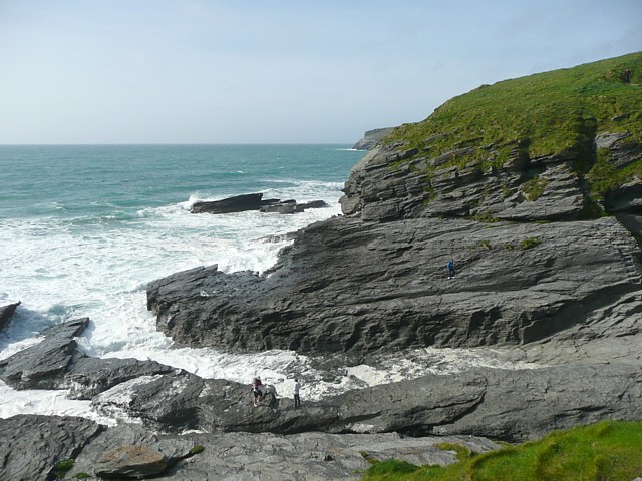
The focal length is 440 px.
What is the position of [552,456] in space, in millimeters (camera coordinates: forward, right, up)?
(12125, 6418, -6000)

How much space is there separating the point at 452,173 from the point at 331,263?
1099 centimetres

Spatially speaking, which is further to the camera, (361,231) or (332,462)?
(361,231)

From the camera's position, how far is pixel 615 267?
76.3ft

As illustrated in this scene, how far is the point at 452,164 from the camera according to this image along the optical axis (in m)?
32.0

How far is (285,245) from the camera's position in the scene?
35.2 m

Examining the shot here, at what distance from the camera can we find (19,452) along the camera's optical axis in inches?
683

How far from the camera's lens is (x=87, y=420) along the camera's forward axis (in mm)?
19422

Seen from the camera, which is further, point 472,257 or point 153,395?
point 472,257

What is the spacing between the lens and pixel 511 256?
25000 mm

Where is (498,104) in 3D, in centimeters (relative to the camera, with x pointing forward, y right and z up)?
(3972, 1610, 1236)

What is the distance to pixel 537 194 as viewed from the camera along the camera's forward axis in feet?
91.8

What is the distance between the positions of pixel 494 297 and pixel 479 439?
340 inches

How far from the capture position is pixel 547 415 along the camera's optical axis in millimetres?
17750

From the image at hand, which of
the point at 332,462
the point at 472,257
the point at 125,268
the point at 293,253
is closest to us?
the point at 332,462

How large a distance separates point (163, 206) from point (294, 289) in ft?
149

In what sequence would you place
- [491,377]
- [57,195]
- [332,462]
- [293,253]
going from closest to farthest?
[332,462]
[491,377]
[293,253]
[57,195]

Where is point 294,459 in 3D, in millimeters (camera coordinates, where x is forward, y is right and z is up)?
(16109, -980, -8083)

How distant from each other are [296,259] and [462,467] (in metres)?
19.2

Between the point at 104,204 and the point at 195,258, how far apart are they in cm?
3724

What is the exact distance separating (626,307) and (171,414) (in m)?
23.0

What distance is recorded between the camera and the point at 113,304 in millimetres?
30750

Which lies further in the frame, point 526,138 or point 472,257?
point 526,138
